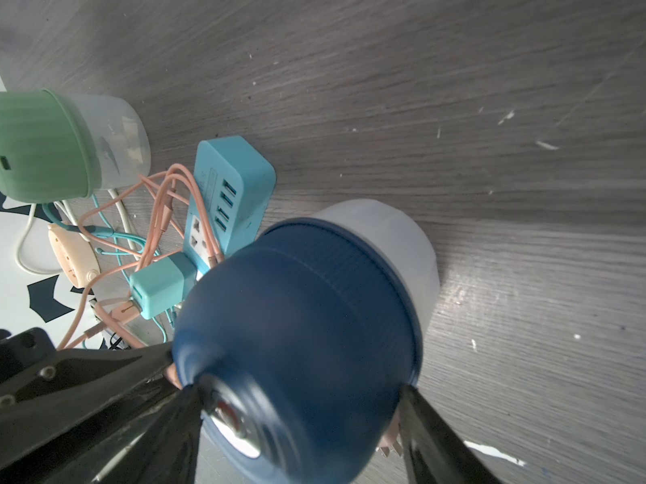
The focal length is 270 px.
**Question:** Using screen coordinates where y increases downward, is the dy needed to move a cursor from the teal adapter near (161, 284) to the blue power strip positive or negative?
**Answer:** negative

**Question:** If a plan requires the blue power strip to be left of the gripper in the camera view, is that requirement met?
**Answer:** yes

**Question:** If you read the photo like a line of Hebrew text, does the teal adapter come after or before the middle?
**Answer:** after

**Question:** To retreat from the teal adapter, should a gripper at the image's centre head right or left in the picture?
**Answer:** right

